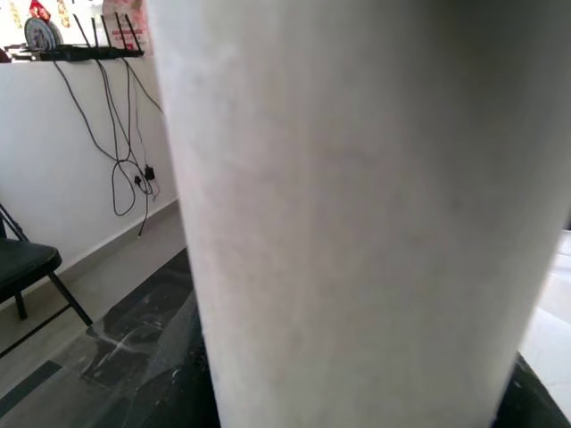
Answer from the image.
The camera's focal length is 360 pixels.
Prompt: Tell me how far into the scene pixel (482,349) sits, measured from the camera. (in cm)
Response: Approximately 5.7 cm.

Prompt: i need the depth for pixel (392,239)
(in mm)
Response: Close to 48 mm.

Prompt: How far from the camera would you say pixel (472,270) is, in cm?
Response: The camera is 5.0 cm from pixel (472,270).

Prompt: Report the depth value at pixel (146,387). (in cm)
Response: It's about 6.6 cm away.

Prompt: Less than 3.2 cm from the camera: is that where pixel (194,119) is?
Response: no

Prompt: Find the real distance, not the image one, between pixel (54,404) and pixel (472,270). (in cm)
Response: Straight line: 27.6 cm.

